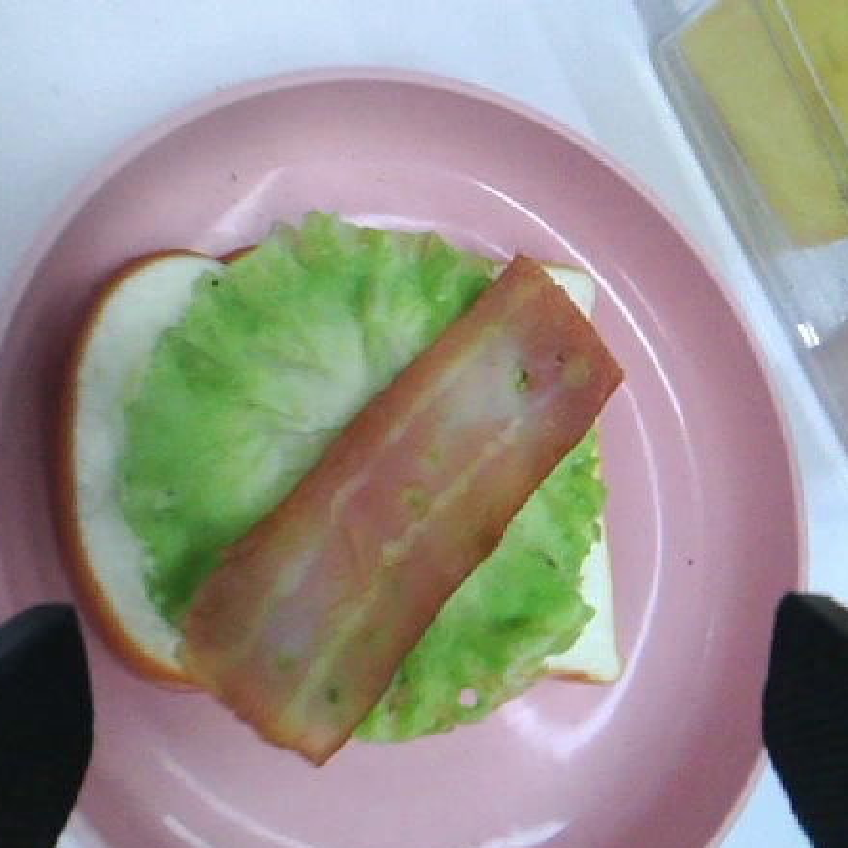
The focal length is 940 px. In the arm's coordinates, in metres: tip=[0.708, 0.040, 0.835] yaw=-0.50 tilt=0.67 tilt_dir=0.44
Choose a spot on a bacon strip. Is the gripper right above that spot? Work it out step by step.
Bacon strip: at (301, 630)
Going straight down, the gripper lands at: (250, 627)
Offset right in the image: about 0.011 m
Offset up in the image: about -0.001 m
Image right, in the arm's axes = (cos(yaw), sin(yaw)) = (cos(-0.50), sin(-0.50)) = (0.878, -0.479)
Image up, in the arm's axes = (-sin(yaw), cos(yaw)) = (0.479, 0.878)
Move = offset right * image right + offset up * image up = 0.011 * (0.878, -0.479) + (-0.001) * (0.479, 0.878) = (0.009, -0.006) m
New position = tip + move = (0.708, 0.040) + (0.009, -0.006) = (0.717, 0.034) m
Length of the move = sqrt(0.009^2 + (-0.006)^2) = 0.011 m
Lined up (within 0.02 m)? 0.011 < 0.02, so yes
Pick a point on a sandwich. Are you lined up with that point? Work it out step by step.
Sandwich: at (232, 454)
Going straight down, the gripper lands at: (250, 627)
Offset right in the image: about -0.004 m
Offset up in the image: about 0.036 m
Image right, in the arm's axes = (cos(yaw), sin(yaw)) = (cos(-0.50), sin(-0.50)) = (0.878, -0.479)
Image up, in the arm's axes = (-sin(yaw), cos(yaw)) = (0.479, 0.878)
Move = offset right * image right + offset up * image up = -0.004 * (0.878, -0.479) + 0.036 * (0.479, 0.878) = (0.014, 0.034) m
New position = tip + move = (0.708, 0.040) + (0.014, 0.034) = (0.722, 0.074) m
Length of the move = sqrt(0.014^2 + 0.034^2) = 0.037 m
Lined up (within 0.02 m)? 0.037 >= 0.02, so no
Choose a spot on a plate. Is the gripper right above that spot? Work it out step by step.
Plate: at (580, 803)
Going straight down, the gripper lands at: (250, 627)
Offset right in the image: about 0.096 m
Offset up in the image: about -0.047 m
Image right, in the arm's axes = (cos(yaw), sin(yaw)) = (cos(-0.50), sin(-0.50)) = (0.878, -0.479)
Image up, in the arm's axes = (-sin(yaw), cos(yaw)) = (0.479, 0.878)
Move = offset right * image right + offset up * image up = 0.096 * (0.878, -0.479) + (-0.047) * (0.479, 0.878) = (0.062, -0.087) m
New position = tip + move = (0.708, 0.040) + (0.062, -0.087) = (0.770, -0.047) m
Length of the move = sqrt(0.062^2 + (-0.087)^2) = 0.107 m
Lined up (within 0.02 m)? 0.107 >= 0.02, so no
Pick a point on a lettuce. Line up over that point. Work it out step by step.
Lettuce: at (288, 339)
Going straight down, the gripper lands at: (250, 627)
Offset right in the image: about 0.007 m
Offset up in the image: about 0.062 m
Image right, in the arm's axes = (cos(yaw), sin(yaw)) = (cos(-0.50), sin(-0.50)) = (0.878, -0.479)
Image up, in the arm's axes = (-sin(yaw), cos(yaw)) = (0.479, 0.878)
Move = offset right * image right + offset up * image up = 0.007 * (0.878, -0.479) + 0.062 * (0.479, 0.878) = (0.036, 0.051) m
New position = tip + move = (0.708, 0.040) + (0.036, 0.051) = (0.744, 0.091) m
Length of the move = sqrt(0.036^2 + 0.051^2) = 0.062 m
Lined up to begin with (within 0.02 m)? 0.062 >= 0.02, so no
